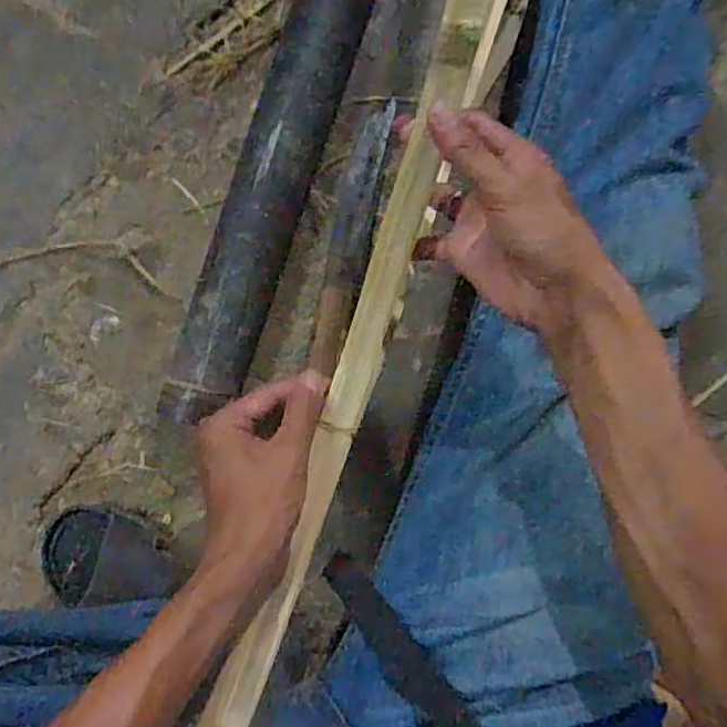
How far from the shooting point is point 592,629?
1.360 feet

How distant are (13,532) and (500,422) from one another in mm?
467

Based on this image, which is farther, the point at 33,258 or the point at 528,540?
the point at 33,258

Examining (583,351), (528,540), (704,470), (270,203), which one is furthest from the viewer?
(270,203)

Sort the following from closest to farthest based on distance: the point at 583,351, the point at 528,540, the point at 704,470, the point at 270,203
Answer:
the point at 704,470 → the point at 583,351 → the point at 528,540 → the point at 270,203

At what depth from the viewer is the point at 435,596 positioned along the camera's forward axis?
427 millimetres

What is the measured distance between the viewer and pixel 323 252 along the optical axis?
639 mm

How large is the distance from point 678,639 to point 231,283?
0.404 metres

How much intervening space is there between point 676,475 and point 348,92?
446 mm

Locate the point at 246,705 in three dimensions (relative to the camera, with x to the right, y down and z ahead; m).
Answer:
(-0.070, 0.202, 0.379)

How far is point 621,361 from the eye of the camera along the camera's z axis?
36.9 cm

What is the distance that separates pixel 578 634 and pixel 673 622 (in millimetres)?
84

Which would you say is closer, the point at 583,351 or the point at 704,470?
the point at 704,470

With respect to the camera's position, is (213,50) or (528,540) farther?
(213,50)

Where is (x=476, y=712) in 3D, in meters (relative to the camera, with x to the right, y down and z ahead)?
(0.062, 0.198, 0.380)

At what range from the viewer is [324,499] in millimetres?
432

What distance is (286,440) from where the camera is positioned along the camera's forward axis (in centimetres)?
40.1

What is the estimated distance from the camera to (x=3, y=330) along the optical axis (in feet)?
1.962

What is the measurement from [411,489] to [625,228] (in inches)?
9.28

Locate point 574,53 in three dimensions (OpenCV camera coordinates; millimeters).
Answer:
(166, -249, 570)

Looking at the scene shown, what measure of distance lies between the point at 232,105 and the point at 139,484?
1.239 feet

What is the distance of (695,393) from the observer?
2.277 feet

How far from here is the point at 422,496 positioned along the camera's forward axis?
18.41 inches
